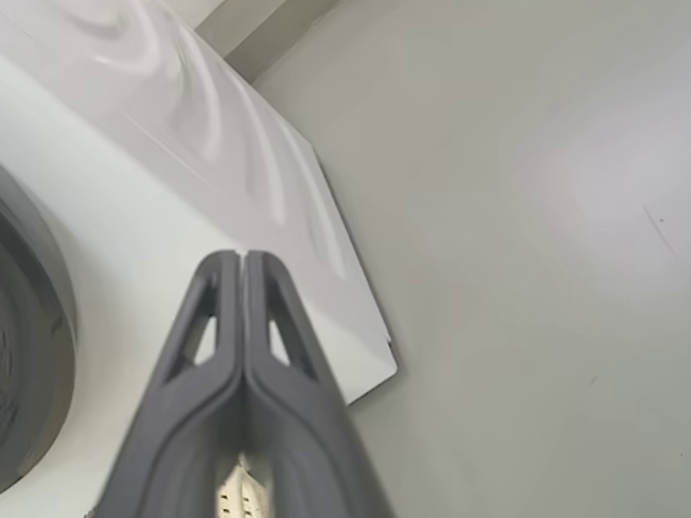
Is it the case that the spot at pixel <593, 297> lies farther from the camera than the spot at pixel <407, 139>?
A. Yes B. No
B. No
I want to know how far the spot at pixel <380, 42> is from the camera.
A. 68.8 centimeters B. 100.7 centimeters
B. 100.7 centimeters
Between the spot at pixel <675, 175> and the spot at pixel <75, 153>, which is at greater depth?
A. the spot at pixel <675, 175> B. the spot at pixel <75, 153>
A. the spot at pixel <675, 175>
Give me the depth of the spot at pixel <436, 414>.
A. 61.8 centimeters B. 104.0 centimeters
A. 61.8 centimeters
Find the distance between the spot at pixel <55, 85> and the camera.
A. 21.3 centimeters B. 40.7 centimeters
B. 40.7 centimeters
